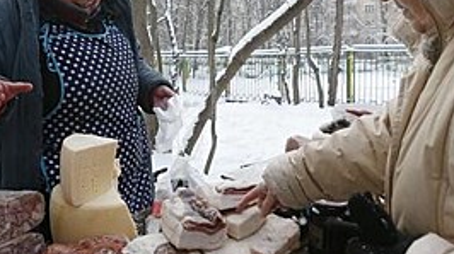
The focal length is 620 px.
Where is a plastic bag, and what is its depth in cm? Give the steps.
Pixel: (168, 125)
Edges: (161, 152), (176, 96)
Span in pixels = sqrt((176 - 161)**2 + (152 - 96)**2) = 58 px
Actual span ~ 18.4 cm
Depth = focal length * actual span / span in pixels = 620 * 18.4 / 58 = 196.7 cm
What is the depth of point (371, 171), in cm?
130.7
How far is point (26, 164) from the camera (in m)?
1.616
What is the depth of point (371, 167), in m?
1.305
